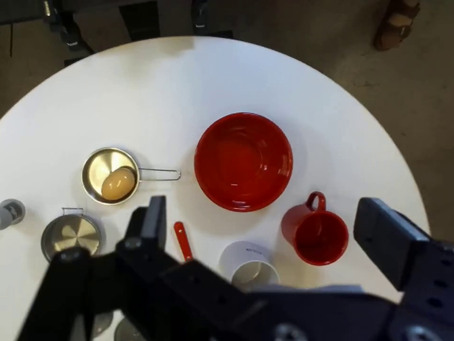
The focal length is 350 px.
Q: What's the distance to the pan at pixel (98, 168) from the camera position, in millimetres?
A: 610 millimetres.
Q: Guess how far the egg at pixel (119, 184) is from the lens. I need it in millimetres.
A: 606 millimetres.
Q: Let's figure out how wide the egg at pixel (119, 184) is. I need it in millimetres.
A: 51 millimetres.
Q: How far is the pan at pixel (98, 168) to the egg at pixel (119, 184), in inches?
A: 1.9 inches.
